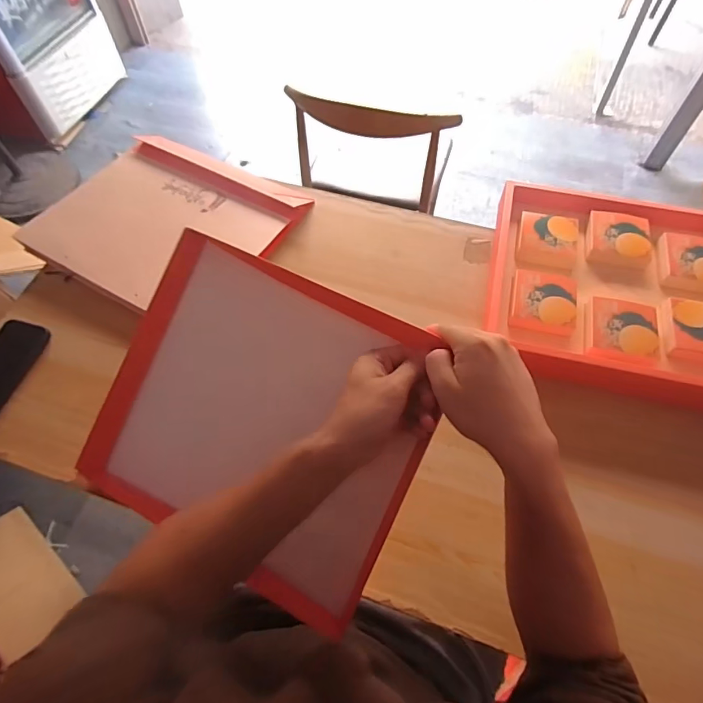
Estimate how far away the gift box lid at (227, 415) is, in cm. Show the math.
Endpoints: (380, 309), (252, 589)
Actual span ≈ 35.4 cm
Span in the image = √((380 - 252)² + (589 - 309)²) = 308 px
Focal length ≈ 440 px
Distance = focal length × actual span / span in the image = 440 × 35.4 / 308 = 50.6 cm
